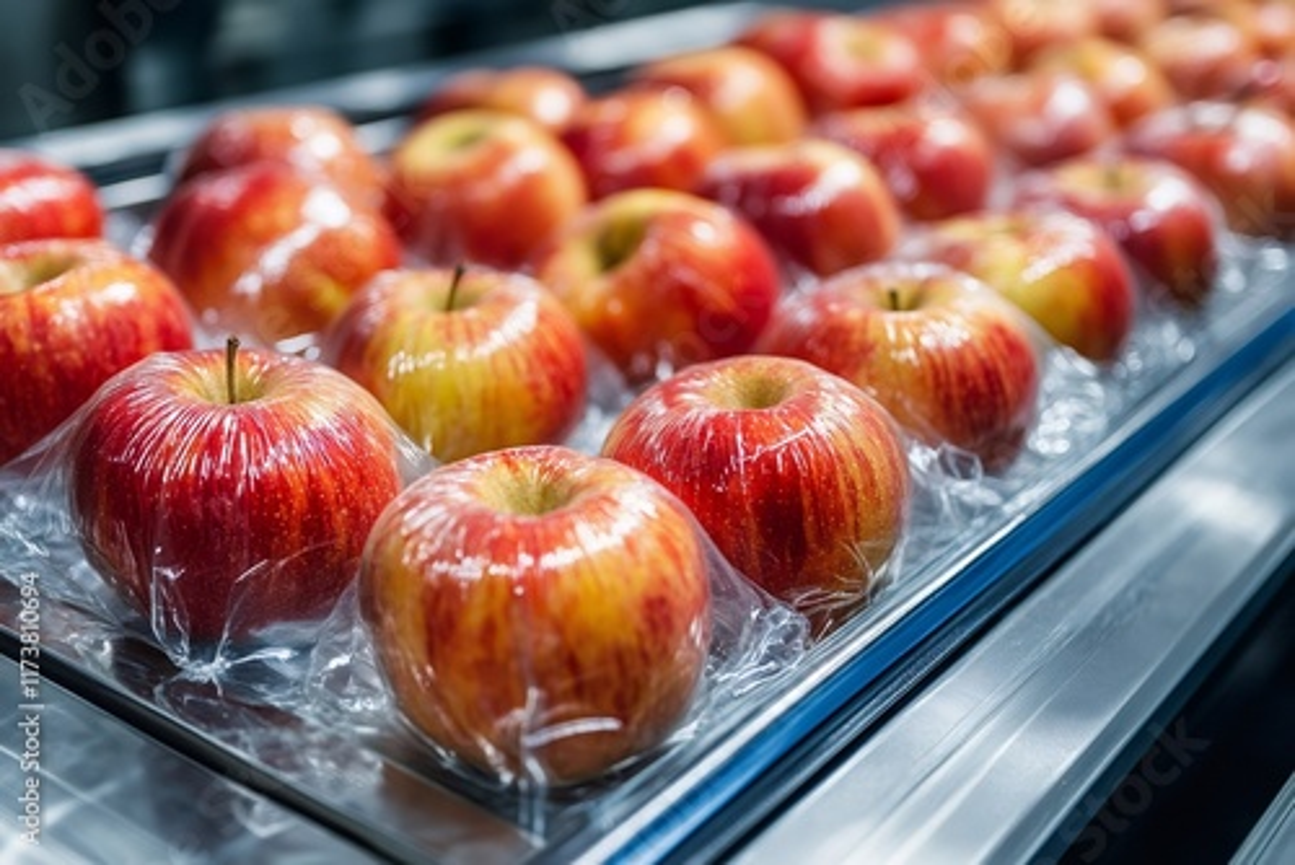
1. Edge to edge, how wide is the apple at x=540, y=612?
Approximately 7.9 cm.
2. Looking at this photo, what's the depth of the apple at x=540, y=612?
Close to 51.4 cm.
